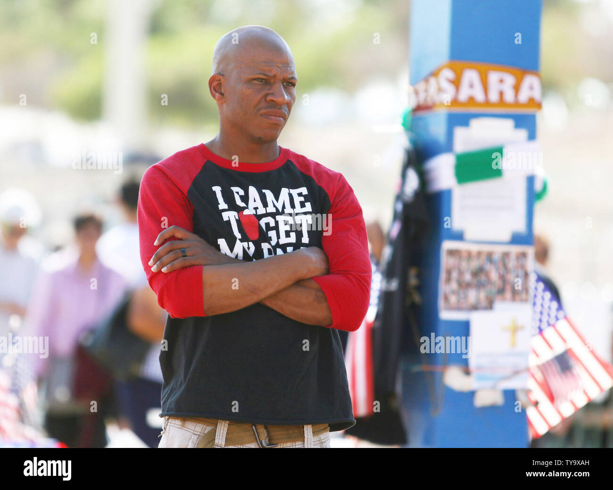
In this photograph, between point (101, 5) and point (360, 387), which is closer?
point (360, 387)

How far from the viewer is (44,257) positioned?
12.7m

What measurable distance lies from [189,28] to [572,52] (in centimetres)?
1159

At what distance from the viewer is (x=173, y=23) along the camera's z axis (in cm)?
4819

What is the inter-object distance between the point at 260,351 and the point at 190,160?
640 millimetres

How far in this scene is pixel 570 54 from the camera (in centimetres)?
4644

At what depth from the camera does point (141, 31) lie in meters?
41.2

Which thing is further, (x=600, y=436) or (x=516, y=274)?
(x=600, y=436)

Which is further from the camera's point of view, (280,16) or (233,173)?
(280,16)

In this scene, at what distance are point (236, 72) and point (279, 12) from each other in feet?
141

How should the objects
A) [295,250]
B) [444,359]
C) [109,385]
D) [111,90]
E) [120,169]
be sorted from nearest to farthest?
[295,250] < [444,359] < [109,385] < [120,169] < [111,90]

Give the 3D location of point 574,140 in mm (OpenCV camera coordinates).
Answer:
(6961, -2712, 40437)

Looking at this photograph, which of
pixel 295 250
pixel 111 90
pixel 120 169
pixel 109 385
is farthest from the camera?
pixel 111 90

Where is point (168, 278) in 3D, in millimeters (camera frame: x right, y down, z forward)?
(-374, 91, 4219)

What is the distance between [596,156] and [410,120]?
3108 centimetres

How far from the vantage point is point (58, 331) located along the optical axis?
35.6 ft

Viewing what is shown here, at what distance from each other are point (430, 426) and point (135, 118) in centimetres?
3626

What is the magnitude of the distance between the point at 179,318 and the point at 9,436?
563 centimetres

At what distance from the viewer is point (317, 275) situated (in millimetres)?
4402

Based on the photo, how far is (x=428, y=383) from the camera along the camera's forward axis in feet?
25.6

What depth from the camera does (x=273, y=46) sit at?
14.5ft

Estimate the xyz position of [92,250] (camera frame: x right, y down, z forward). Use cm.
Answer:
(-155, 4, 1128)

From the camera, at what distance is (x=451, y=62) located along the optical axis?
24.5 ft
